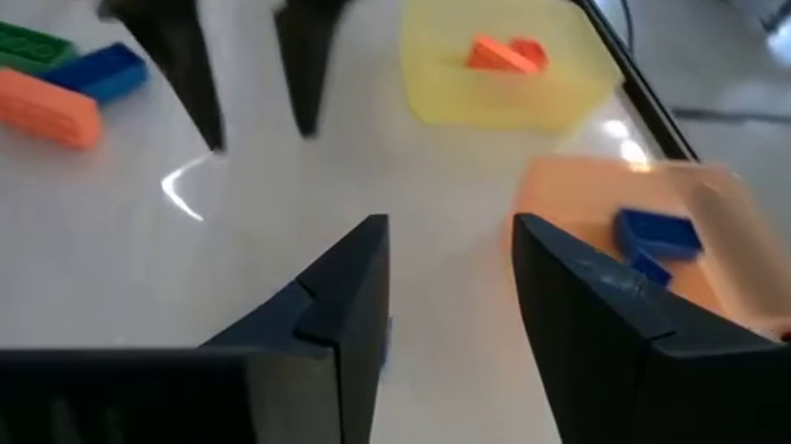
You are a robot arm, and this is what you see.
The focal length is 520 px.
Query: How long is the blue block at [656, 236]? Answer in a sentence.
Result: The true length of the blue block at [656, 236], not its pixel size, is 63 millimeters.
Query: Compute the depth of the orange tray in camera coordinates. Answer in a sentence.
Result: From the look of it, the orange tray is 407 millimeters from the camera.
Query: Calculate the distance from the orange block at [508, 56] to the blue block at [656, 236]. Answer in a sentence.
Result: Measured in 3D, the distance from the orange block at [508, 56] to the blue block at [656, 236] is 201 millimeters.
